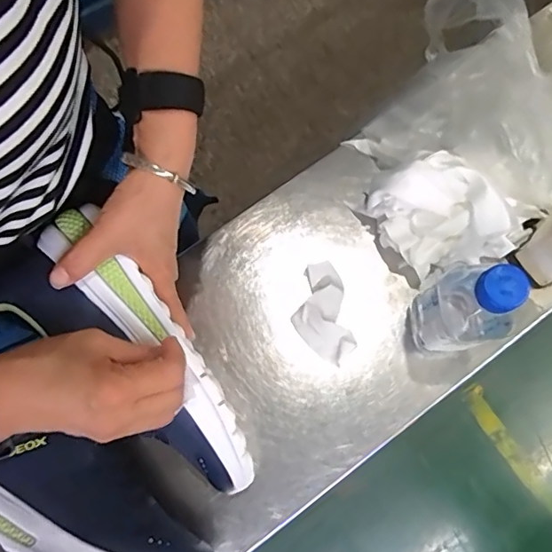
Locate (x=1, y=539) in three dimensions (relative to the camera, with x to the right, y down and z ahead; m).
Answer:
(-0.203, 0.194, 0.377)

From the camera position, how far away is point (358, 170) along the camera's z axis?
56.1 cm

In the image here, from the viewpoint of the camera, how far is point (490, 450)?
49.5 centimetres

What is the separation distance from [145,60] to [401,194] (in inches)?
10.08

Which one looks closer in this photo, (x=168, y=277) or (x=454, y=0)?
(x=168, y=277)

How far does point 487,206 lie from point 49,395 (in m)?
0.389

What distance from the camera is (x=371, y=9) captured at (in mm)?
1468

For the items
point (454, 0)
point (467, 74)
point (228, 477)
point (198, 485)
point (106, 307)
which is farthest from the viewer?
point (454, 0)

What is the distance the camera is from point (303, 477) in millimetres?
468

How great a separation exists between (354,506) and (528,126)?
39.1 cm

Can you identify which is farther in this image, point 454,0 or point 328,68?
point 328,68

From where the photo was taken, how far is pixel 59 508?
1.279ft

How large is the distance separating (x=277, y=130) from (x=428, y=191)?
91.8 cm

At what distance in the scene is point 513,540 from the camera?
47.2 cm

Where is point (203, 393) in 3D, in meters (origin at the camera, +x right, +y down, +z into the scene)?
(-0.053, 0.086, 0.374)

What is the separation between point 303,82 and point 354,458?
1140 millimetres

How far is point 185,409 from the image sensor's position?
14.79 inches

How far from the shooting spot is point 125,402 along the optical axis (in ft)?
0.990

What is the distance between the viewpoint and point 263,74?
1387 mm

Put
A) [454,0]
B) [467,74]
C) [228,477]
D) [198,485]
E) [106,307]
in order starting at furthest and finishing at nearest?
1. [454,0]
2. [467,74]
3. [198,485]
4. [228,477]
5. [106,307]

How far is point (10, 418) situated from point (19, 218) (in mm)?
122

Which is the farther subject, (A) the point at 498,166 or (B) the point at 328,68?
(B) the point at 328,68

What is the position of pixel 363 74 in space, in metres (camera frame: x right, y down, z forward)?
(0.239, -0.550, 1.397)
